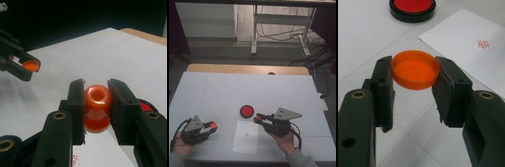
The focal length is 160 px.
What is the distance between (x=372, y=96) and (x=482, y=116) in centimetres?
4.4

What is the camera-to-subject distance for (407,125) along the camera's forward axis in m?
0.15

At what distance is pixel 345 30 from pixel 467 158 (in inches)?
8.27

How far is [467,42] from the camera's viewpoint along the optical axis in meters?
0.23

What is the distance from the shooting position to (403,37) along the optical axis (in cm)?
21.9

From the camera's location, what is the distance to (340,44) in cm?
20.1

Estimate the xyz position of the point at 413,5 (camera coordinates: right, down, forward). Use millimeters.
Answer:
(-13, -115, 241)

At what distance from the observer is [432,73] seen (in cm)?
8.6

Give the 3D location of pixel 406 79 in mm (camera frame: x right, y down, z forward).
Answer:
(-8, -2, 80)

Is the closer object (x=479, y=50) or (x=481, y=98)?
(x=481, y=98)

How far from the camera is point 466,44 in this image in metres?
0.22

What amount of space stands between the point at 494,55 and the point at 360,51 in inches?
6.57

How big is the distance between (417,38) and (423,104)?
98 mm

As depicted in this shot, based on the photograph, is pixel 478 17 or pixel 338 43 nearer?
pixel 338 43

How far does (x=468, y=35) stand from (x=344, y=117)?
21.2 centimetres

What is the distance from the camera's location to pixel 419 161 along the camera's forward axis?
0.446 ft

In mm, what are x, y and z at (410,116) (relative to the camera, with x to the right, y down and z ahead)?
(-11, 32, 158)

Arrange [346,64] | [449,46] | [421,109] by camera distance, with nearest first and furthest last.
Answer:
[421,109]
[346,64]
[449,46]

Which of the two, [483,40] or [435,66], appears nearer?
[435,66]

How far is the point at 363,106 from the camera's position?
2.46 inches

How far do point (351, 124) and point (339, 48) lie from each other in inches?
6.86

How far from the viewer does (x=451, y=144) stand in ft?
0.48

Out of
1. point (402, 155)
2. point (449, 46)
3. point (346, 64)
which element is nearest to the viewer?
point (402, 155)
